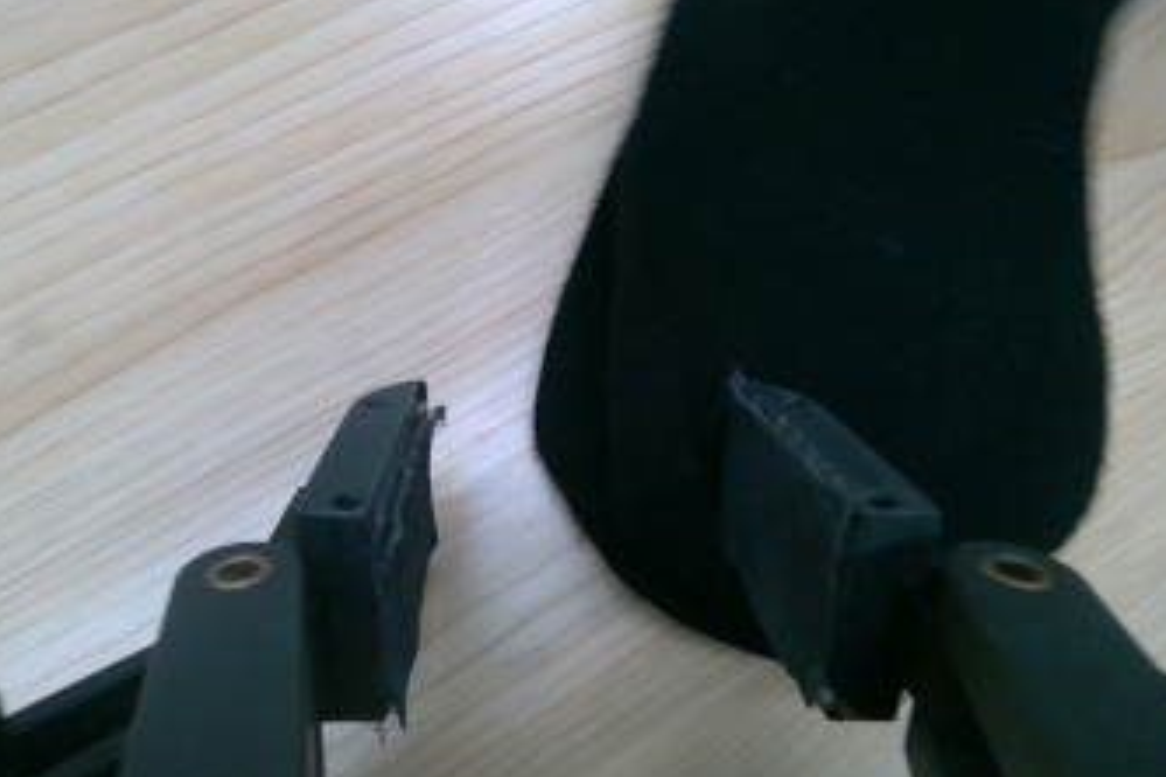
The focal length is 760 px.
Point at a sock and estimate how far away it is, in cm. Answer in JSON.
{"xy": [835, 246], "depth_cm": 12.3}
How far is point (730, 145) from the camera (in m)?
0.135
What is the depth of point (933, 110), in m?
0.141
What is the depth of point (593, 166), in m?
0.145
